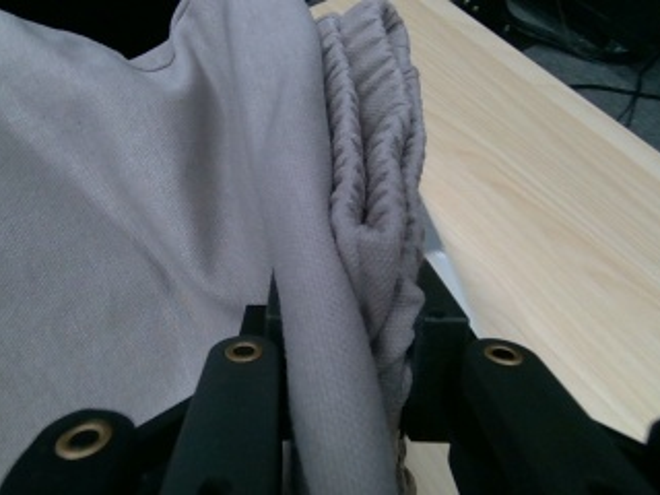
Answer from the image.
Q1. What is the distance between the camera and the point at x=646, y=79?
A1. Around 1403 millimeters

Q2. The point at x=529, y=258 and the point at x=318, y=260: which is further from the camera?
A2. The point at x=529, y=258

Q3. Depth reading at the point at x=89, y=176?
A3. Around 195 millimeters

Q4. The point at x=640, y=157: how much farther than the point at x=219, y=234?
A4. Around 145 millimeters

